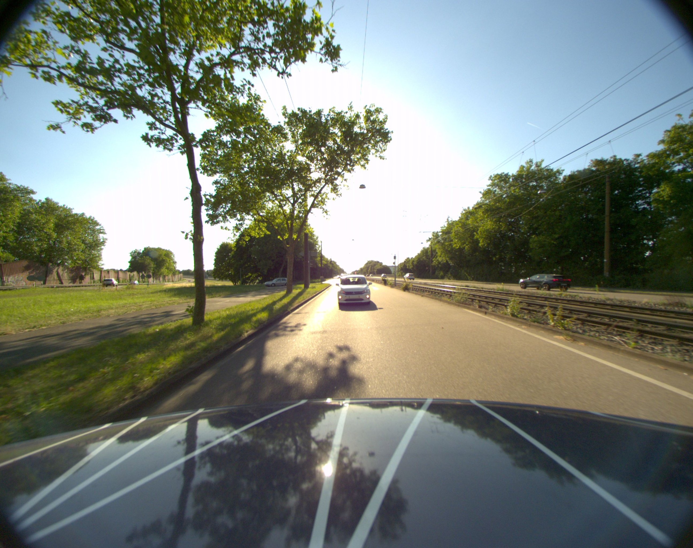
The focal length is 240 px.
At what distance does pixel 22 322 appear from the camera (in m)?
9.00

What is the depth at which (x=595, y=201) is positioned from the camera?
27831 mm

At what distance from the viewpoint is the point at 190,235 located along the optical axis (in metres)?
6.48

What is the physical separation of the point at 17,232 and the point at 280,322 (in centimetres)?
6210

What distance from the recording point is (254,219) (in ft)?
59.5

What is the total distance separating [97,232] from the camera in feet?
193

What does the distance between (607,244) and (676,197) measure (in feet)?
24.7

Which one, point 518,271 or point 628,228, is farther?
point 518,271

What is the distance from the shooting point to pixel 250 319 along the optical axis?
819 cm

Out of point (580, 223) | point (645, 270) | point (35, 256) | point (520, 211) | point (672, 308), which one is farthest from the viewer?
point (35, 256)

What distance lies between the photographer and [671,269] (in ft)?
67.2

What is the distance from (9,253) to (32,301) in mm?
37314

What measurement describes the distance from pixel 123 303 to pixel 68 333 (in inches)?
355

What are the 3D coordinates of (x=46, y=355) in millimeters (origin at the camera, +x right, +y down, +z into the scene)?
(-6776, 1772, 5467)

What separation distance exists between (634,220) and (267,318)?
34536mm

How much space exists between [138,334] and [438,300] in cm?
1214

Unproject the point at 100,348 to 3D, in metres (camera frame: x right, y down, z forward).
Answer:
(-5.77, 1.67, 5.67)

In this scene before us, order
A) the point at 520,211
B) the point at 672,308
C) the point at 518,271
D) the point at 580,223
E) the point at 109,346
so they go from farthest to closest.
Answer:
the point at 518,271, the point at 520,211, the point at 580,223, the point at 672,308, the point at 109,346

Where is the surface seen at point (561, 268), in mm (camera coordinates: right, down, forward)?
(27078, -1023, 30782)

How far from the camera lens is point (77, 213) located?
49.7 meters

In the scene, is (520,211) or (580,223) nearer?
(580,223)

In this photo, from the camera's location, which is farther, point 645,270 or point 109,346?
point 645,270

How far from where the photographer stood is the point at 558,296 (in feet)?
47.2
